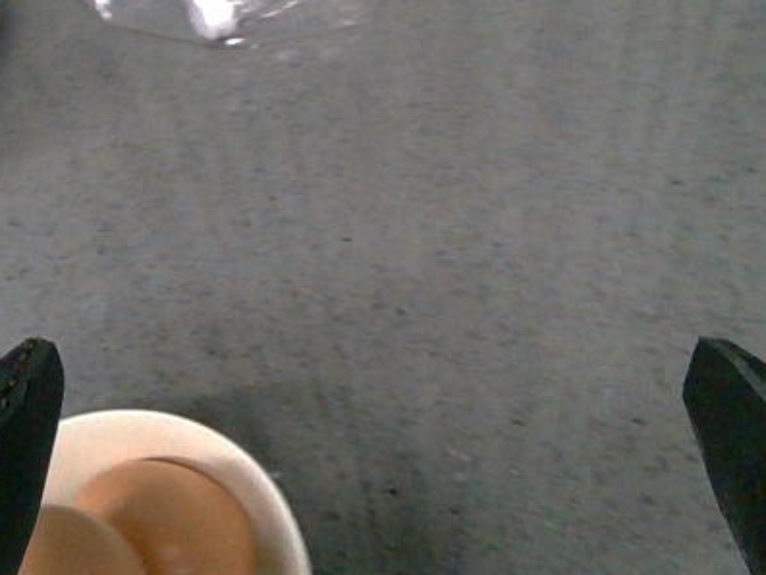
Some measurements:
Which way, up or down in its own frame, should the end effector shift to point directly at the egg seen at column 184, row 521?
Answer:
down
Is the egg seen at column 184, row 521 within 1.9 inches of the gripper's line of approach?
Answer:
no
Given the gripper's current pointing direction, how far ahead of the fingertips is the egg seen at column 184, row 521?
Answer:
about 2.2 inches
